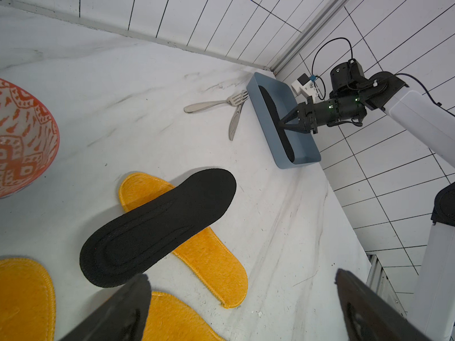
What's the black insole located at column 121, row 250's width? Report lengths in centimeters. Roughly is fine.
Around 7 cm
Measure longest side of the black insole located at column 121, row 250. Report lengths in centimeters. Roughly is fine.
Around 24 cm
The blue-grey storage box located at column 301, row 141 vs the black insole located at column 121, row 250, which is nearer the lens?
The black insole
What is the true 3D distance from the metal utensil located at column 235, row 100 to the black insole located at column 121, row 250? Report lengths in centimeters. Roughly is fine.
Around 39 cm
